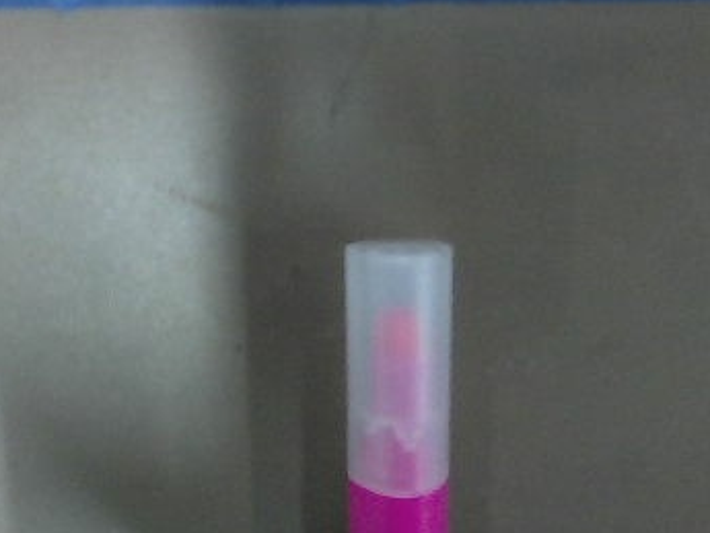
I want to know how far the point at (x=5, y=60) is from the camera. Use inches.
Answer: 5.4
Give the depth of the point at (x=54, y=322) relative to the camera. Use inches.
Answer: 5.7
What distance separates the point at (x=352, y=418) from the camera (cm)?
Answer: 14.1
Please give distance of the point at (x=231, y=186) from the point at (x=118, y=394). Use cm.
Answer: 3.7
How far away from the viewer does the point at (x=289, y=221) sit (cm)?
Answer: 14.5
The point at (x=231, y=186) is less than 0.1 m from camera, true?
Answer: no
